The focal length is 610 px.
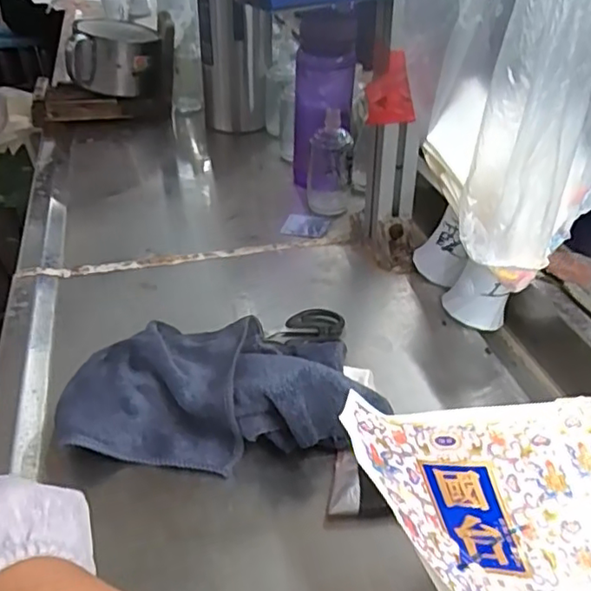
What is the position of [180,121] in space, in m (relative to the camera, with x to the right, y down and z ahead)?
(-0.194, -0.294, 1.019)

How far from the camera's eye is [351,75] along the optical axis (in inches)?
29.00

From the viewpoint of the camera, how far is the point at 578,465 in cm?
36.3

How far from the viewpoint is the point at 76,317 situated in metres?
0.64

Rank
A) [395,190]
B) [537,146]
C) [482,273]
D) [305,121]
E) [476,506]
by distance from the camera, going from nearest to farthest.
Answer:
[537,146] → [476,506] → [482,273] → [395,190] → [305,121]

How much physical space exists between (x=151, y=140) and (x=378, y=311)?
0.54 meters

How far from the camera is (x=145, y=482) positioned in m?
0.43

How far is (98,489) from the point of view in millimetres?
423

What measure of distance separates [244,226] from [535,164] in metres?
0.45

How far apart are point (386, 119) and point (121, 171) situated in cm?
41.9

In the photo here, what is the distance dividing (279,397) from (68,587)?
0.694ft

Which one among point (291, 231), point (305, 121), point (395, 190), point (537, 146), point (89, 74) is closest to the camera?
point (537, 146)

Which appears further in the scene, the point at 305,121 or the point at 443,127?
the point at 305,121

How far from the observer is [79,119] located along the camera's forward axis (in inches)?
37.59

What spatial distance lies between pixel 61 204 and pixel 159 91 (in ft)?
1.08

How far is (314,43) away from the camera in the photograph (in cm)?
72.1

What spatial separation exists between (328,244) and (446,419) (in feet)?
1.14

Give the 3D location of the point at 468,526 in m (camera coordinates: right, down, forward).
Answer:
(0.091, 0.121, 0.321)

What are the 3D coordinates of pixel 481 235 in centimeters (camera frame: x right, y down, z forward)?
(10.0, -3.2, 32.5)

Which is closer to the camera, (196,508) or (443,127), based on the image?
(196,508)

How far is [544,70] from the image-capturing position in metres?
0.28

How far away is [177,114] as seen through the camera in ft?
3.37

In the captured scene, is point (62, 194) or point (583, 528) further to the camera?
point (62, 194)
